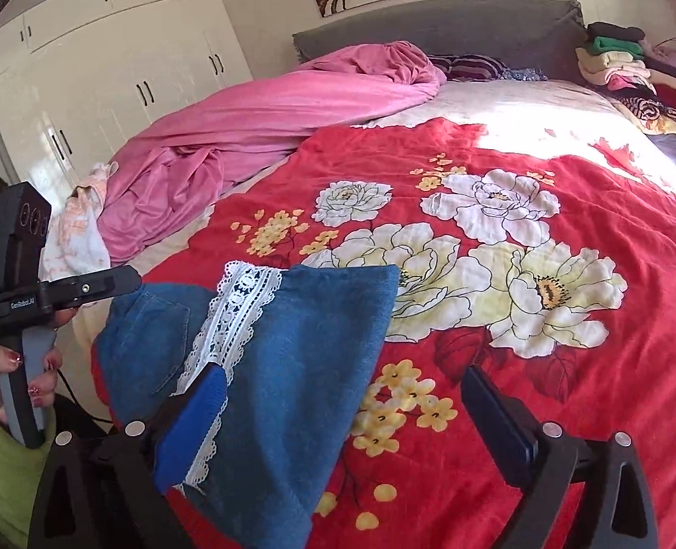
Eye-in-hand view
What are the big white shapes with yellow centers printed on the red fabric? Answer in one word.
Flowers

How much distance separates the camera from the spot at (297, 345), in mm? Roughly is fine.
209 millimeters

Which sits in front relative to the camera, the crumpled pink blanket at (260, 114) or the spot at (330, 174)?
The spot at (330, 174)

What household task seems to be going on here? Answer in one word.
Folding

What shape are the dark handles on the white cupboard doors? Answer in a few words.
Thin, straight bars

